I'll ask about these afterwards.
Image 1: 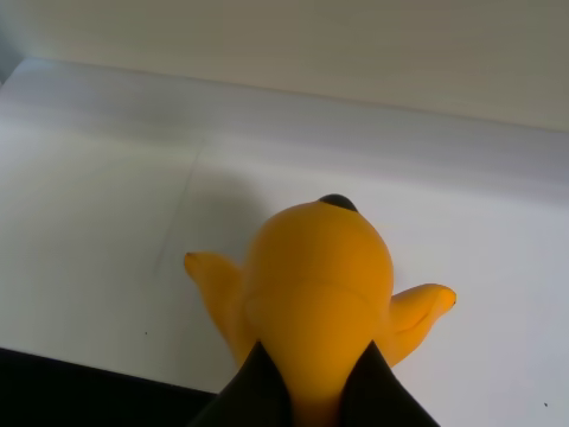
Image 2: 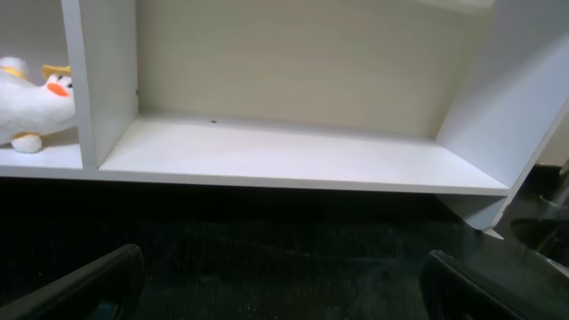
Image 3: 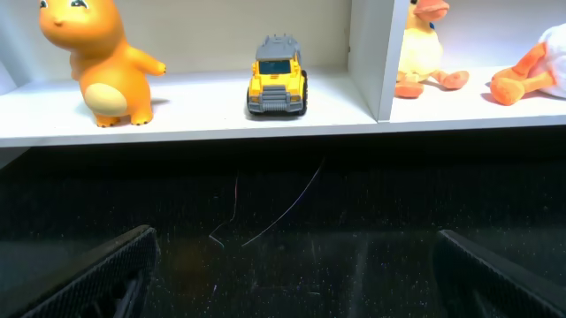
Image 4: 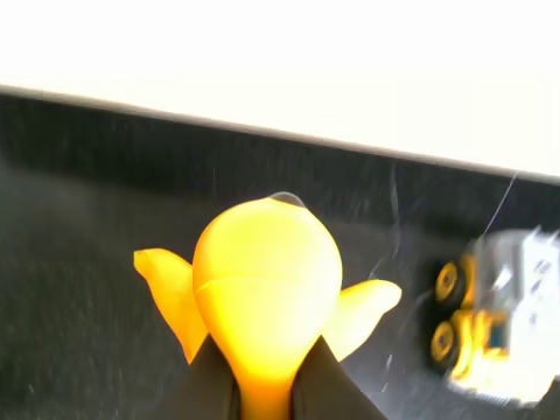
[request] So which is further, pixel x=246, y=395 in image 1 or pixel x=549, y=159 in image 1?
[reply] I think pixel x=549, y=159 in image 1.
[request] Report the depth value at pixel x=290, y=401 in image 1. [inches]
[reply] Depth: 2.7 inches.
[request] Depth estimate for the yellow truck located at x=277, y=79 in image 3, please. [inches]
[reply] I'd say 11.3 inches.
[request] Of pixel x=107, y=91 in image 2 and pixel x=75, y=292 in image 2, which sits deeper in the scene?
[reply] Pixel x=107, y=91 in image 2 is further away.
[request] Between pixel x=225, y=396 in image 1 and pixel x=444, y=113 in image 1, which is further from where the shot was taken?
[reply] Probably pixel x=444, y=113 in image 1.
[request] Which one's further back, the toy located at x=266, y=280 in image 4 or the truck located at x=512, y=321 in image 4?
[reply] The truck sits farther back.
